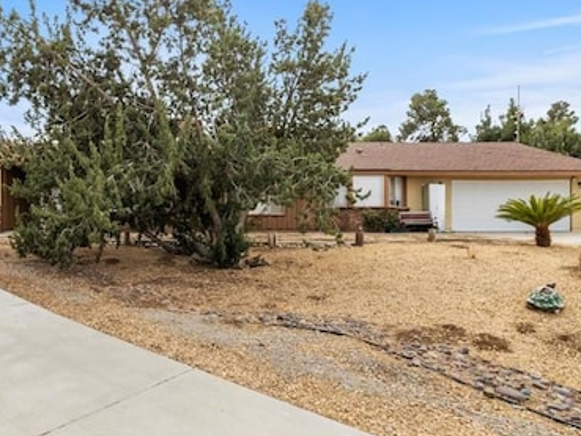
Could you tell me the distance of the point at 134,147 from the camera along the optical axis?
8.25 m

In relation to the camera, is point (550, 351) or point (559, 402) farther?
point (550, 351)

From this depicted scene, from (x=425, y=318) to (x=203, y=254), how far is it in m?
4.65

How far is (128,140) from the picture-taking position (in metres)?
8.46

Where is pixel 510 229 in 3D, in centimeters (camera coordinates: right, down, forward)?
(846, 46, 1980)

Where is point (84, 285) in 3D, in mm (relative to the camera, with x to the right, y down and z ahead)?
(-3256, 1067, 7144)

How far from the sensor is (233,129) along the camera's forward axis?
311 inches

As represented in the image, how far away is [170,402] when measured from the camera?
3.19 meters

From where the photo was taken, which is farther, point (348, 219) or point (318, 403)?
point (348, 219)

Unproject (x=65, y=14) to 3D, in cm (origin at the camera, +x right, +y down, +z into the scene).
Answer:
(-406, -365, 824)

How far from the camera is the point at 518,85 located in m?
31.6

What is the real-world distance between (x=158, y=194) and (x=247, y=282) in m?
2.13

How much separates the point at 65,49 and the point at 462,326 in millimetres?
7623

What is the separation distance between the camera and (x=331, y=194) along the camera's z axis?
7862 millimetres

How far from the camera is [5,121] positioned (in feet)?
27.4

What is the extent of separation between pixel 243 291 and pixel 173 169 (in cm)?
223

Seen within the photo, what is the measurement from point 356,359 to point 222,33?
19.0ft

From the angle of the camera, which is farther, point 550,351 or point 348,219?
point 348,219

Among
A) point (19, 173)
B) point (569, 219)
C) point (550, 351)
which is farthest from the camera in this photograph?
point (569, 219)

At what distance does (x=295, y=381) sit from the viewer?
3840 millimetres

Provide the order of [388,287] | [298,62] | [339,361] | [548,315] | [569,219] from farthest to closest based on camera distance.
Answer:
1. [569,219]
2. [298,62]
3. [388,287]
4. [548,315]
5. [339,361]

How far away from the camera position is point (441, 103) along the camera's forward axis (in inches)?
1579

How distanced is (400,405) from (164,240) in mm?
7727
